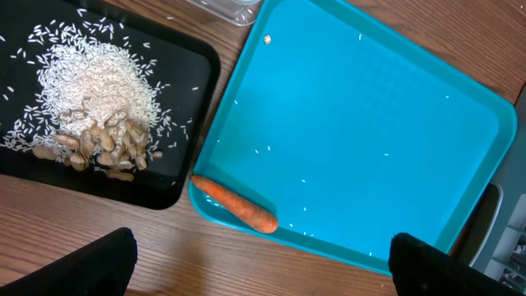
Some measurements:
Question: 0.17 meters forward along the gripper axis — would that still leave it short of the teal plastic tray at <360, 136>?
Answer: Yes

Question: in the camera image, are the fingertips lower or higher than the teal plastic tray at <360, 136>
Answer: Lower

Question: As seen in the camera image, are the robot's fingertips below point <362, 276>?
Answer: No

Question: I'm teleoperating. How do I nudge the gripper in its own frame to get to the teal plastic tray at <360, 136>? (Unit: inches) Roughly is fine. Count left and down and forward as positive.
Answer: -5, 3, 10

